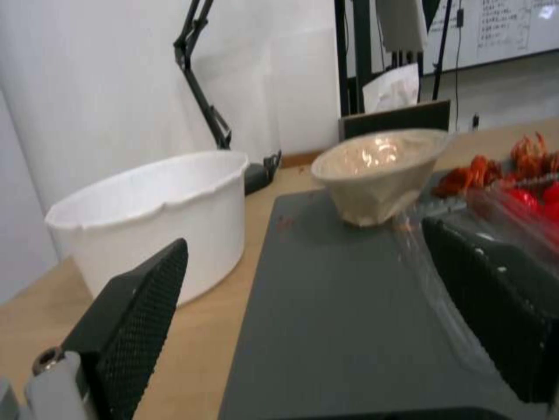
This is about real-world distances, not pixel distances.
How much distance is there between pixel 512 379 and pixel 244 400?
0.545ft

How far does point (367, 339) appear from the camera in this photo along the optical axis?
22.4cm

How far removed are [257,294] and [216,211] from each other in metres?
0.079

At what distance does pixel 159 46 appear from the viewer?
0.718m

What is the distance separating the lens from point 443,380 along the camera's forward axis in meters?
0.186

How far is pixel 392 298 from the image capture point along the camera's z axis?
10.10 inches

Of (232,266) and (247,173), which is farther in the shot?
(247,173)

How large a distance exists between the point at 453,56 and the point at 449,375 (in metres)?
2.613

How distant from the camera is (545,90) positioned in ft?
8.013

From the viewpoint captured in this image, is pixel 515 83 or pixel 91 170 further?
pixel 515 83

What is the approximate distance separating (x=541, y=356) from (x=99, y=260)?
317 millimetres

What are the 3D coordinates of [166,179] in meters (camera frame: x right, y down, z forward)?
(-0.179, -0.042, 0.449)

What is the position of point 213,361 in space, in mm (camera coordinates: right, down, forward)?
(-55, 93, 238)

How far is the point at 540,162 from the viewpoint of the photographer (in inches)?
14.56

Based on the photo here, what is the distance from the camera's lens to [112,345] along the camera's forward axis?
0.237 feet

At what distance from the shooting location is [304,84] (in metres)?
0.676

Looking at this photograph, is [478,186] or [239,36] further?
[239,36]

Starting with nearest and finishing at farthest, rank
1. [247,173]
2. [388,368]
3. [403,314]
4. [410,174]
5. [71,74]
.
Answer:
1. [388,368]
2. [403,314]
3. [410,174]
4. [247,173]
5. [71,74]

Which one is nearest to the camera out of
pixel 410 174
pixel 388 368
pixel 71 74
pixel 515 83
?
pixel 388 368

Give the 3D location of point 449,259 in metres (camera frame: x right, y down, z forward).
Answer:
(0.060, 0.012, 0.100)

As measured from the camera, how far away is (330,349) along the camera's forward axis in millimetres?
224

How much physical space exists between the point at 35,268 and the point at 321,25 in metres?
0.902

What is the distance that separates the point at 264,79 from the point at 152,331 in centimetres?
68.8
